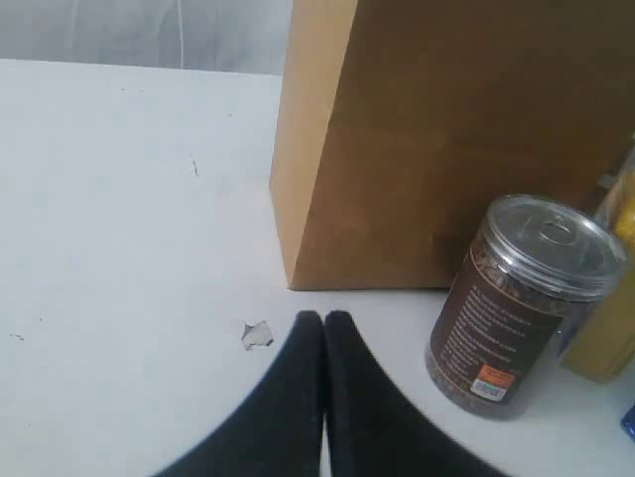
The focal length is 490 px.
What is the distance between the camera and the spot at (x=274, y=206)? Report lengths in centimetres. Don't use digits. -> forty-four centimetres
Is it more than 20 centimetres from the camera to the spot at (x=473, y=439)? -> yes
Report the depth value at the spot at (x=120, y=113). Report lengths in centimetres. Don't use digits. -> fifty-five centimetres
which of the spot at (x=462, y=66) and the spot at (x=131, y=222) does the camera see from farther away -> the spot at (x=131, y=222)
In this picture, how far from the camera is the spot at (x=453, y=353)? Report lengths in centimetres. Don't use digits. -> thirty centimetres
